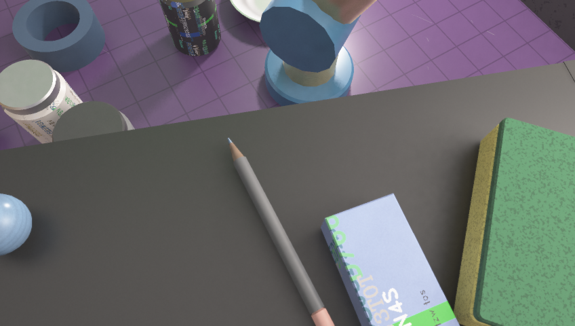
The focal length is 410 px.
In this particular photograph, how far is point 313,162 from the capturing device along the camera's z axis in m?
0.249

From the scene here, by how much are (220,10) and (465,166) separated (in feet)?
1.785

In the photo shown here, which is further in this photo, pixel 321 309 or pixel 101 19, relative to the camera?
pixel 101 19

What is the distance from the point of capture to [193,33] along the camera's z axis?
0.587 meters

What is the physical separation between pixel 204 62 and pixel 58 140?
262 mm

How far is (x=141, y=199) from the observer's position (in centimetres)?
23.6

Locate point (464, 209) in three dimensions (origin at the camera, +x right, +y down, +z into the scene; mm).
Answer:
(104, 27, 240)

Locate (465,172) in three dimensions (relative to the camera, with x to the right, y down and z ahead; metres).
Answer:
(0.109, 0.006, 0.250)

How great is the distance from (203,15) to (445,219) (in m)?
0.456

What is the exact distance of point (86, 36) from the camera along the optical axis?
1.947 feet

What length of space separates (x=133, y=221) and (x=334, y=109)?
0.459 feet

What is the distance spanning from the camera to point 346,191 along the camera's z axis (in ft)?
0.795

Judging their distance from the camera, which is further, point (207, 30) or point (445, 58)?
point (445, 58)

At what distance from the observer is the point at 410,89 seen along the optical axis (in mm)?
272

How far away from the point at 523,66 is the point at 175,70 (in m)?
0.549

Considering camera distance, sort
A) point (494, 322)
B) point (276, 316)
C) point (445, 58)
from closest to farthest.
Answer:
point (494, 322) → point (276, 316) → point (445, 58)

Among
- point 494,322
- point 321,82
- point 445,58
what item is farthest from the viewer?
point 445,58

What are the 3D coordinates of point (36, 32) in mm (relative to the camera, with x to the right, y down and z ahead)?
(-382, -199, 623)

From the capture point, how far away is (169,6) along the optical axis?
1.781 ft

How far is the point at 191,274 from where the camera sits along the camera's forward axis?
0.221 m

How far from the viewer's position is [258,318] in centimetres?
21.3

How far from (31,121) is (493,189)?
47.8 centimetres
